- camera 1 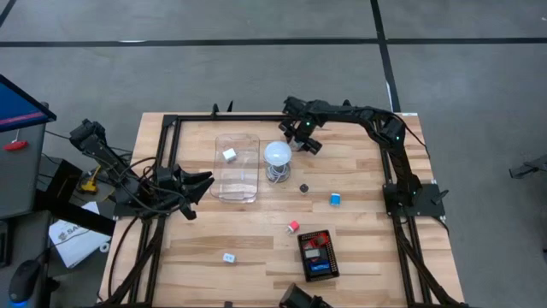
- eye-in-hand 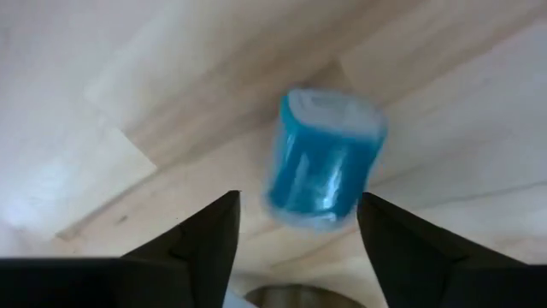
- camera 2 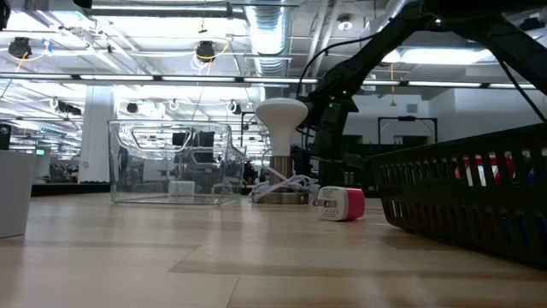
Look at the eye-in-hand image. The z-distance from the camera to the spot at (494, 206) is 10.2 centimetres.
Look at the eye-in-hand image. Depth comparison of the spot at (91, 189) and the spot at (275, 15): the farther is the spot at (91, 189).
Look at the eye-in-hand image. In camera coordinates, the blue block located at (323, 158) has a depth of 8.2 centimetres.
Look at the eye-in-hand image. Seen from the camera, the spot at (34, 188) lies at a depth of 14.5 centimetres.
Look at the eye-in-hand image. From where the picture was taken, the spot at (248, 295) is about 16.4 centimetres away.
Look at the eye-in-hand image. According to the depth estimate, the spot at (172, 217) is 13.9 centimetres from the camera.
